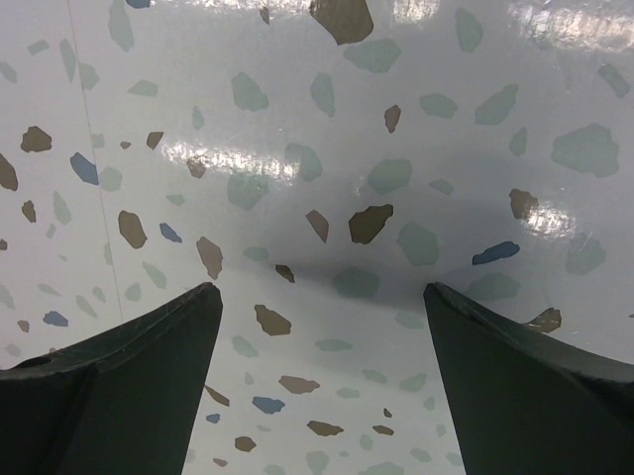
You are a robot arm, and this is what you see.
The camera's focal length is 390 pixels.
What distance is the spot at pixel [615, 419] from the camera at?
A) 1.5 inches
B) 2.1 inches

B)

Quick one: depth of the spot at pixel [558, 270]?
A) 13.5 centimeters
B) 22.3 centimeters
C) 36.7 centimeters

A)

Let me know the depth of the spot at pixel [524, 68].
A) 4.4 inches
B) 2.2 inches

A)

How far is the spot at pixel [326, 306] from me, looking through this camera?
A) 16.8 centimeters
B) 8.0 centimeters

A)

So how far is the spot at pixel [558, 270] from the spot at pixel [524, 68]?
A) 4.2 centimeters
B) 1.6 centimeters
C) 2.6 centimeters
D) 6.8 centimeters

D)

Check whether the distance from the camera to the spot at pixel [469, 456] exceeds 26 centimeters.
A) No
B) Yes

A)

